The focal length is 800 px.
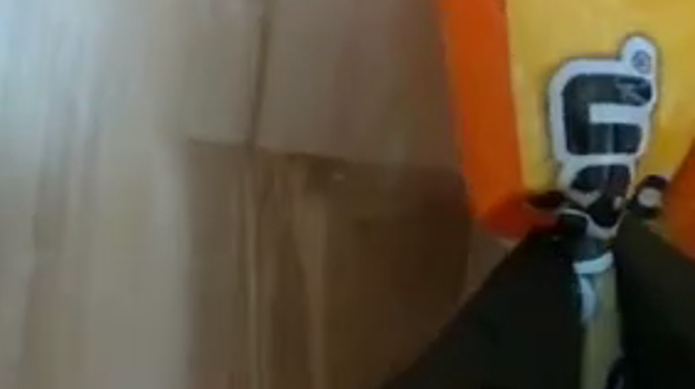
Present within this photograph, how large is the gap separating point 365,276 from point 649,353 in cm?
4.9

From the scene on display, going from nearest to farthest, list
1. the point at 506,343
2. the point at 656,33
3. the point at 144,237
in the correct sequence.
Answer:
the point at 506,343 → the point at 656,33 → the point at 144,237

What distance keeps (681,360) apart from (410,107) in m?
0.057

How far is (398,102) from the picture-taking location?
112mm

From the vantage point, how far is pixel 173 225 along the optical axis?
11.2 centimetres

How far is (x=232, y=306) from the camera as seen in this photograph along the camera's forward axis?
0.115 metres

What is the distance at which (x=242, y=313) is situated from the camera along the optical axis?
11.6 cm

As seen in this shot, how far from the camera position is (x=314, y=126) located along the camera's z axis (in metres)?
0.112

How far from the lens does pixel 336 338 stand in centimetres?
11.8

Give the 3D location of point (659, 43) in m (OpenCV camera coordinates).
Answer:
(0.038, -0.018, 0.091)

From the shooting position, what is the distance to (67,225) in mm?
111

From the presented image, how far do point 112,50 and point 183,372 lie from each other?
1.72 inches

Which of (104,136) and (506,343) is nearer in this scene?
(506,343)

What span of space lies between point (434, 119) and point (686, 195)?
37 millimetres

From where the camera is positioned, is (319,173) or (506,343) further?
(319,173)

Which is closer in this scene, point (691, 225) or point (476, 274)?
point (691, 225)

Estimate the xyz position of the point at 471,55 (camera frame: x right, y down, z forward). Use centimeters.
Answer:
(1.4, -1.6, 9.1)

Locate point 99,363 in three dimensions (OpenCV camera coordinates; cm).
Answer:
(-3.1, 2.1, 11.5)

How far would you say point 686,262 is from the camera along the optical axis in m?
0.084

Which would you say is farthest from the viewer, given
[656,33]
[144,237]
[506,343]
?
[144,237]

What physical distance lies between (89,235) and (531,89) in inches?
2.35

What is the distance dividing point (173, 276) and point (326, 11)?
41 mm

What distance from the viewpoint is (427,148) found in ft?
0.375
